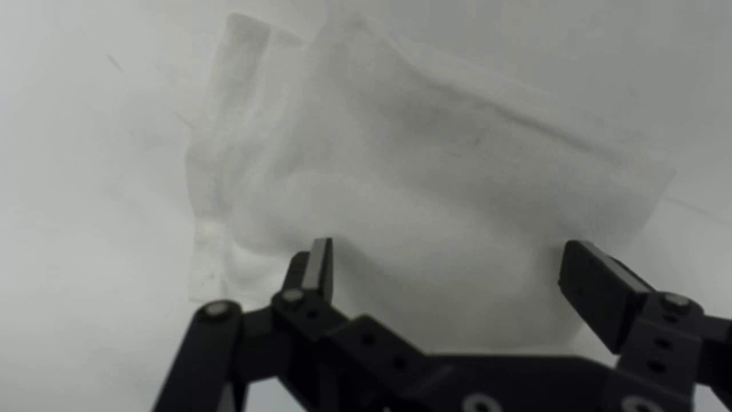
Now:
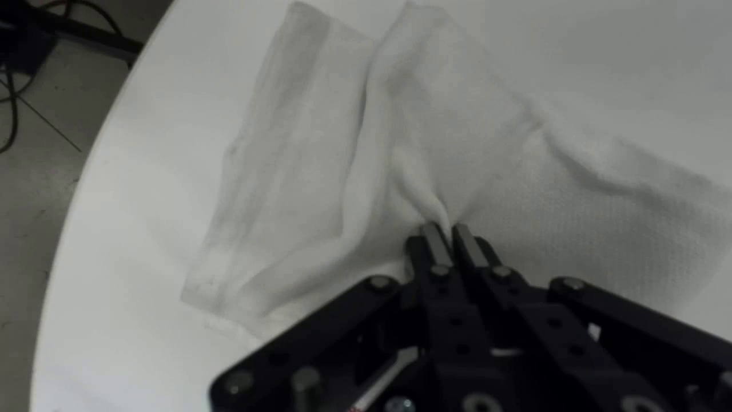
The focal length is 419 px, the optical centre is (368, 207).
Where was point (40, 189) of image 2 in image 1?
out of view
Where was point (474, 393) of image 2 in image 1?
on the gripper
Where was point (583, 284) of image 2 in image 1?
on the gripper
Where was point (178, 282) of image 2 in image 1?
out of view
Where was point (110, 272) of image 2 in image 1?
out of view
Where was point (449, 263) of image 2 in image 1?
on the gripper
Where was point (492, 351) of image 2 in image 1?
on the gripper
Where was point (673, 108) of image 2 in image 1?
out of view
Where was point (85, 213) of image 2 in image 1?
out of view
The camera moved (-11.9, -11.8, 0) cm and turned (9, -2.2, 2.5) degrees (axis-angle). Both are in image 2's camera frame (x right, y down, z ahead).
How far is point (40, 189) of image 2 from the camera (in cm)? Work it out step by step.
Match in image 1: out of view, so can't triangulate
Estimated depth ≈ 111.3 cm
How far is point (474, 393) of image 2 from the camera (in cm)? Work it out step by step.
Match in image 1: it moves with the camera, so can't triangulate
Estimated depth ≈ 7.5 cm
